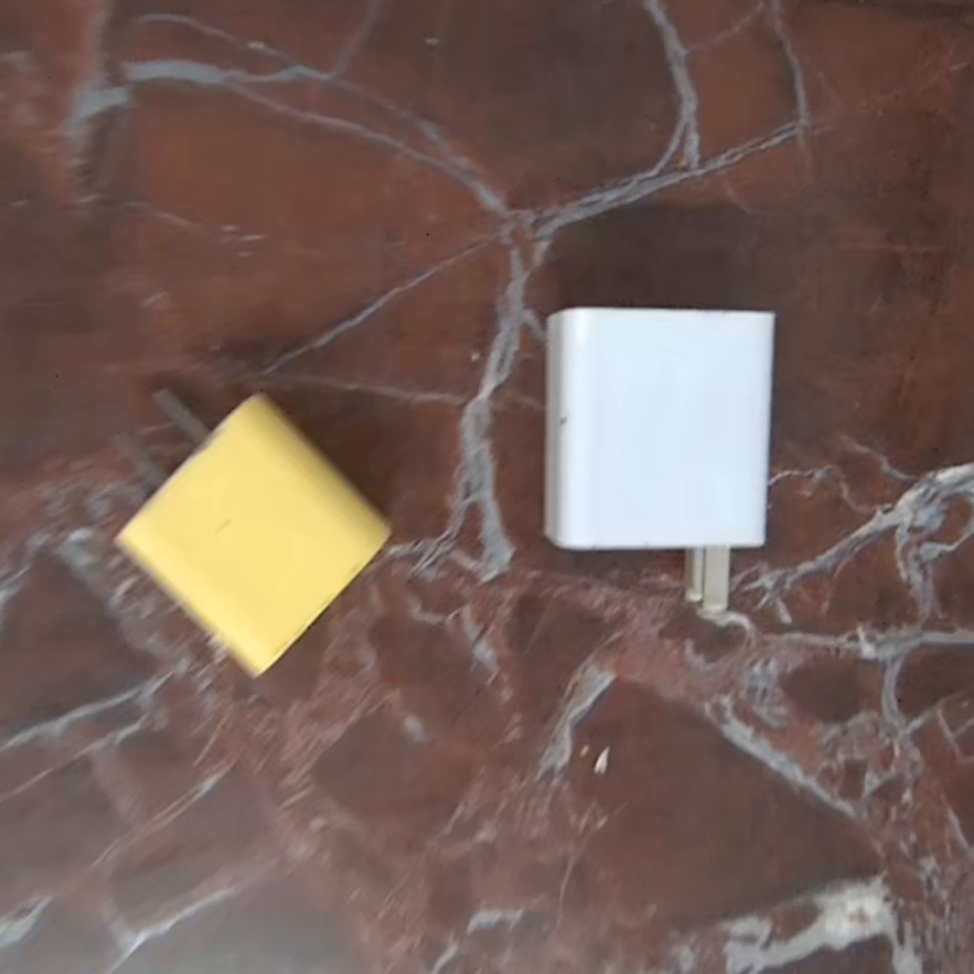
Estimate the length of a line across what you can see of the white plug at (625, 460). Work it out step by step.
Actual size ≈ 5.2 cm
Endpoints: (545, 459), (769, 463)
Apparent size = √((769 − 545)² + (463 − 459)²) = 224 px
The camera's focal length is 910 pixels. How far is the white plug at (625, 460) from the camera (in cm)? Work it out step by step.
Depth = focal length × actual size / apparent size = 910 × 5.2 / 224 = 21.1 cm
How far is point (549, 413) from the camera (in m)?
0.229
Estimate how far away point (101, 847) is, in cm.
22.6
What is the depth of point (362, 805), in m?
0.234
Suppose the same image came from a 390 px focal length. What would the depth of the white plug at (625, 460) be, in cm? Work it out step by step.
Depth = focal length × actual size / apparent size = 390 × 5.2 / 224 = 9.1 cm
